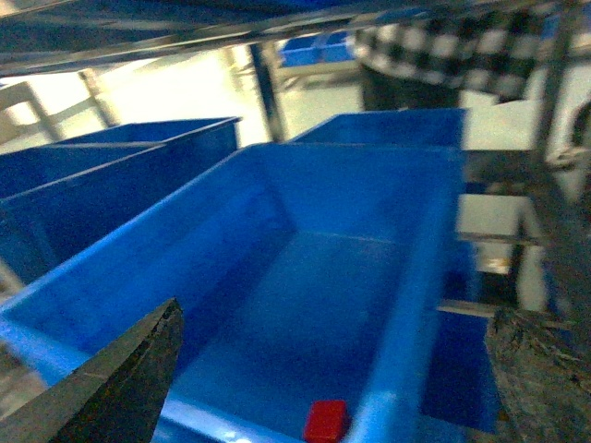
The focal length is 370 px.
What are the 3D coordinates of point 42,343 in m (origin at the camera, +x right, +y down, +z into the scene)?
(-0.187, 0.083, 0.269)

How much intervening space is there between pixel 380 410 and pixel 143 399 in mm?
147

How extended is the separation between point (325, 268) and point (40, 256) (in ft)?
1.516

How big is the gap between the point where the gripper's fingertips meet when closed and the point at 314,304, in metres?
0.419

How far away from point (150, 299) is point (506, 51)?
0.972 metres

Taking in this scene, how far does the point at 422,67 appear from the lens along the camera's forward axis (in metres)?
0.994

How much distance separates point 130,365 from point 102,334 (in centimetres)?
37.5

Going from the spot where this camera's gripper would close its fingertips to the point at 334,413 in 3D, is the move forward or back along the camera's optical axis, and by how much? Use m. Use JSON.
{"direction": "forward", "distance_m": 0.207}

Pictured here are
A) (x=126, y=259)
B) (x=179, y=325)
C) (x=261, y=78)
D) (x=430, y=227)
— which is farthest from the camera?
(x=261, y=78)

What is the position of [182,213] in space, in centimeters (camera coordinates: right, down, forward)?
(-15.3, -2.1, 48.3)

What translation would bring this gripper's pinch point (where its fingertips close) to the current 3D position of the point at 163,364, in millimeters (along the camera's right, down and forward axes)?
(-41, 9, -14)

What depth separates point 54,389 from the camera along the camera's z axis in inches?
2.65

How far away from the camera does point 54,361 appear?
253 mm

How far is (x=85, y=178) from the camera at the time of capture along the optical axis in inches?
25.70

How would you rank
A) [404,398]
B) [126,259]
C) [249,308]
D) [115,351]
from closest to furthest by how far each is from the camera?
1. [115,351]
2. [404,398]
3. [126,259]
4. [249,308]

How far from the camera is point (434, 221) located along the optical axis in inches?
13.72

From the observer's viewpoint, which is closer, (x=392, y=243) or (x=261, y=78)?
(x=392, y=243)

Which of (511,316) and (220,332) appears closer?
(511,316)

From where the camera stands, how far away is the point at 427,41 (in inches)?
37.53

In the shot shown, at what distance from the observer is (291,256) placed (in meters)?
0.610

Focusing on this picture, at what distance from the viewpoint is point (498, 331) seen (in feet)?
0.310

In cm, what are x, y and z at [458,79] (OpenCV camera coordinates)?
(42.2, -40.1, 98.1)

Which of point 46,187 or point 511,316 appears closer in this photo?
point 511,316

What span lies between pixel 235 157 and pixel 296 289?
0.226m

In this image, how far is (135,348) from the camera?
77 mm

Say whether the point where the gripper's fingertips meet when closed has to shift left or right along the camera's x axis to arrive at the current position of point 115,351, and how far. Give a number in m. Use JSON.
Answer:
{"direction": "left", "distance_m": 0.047}
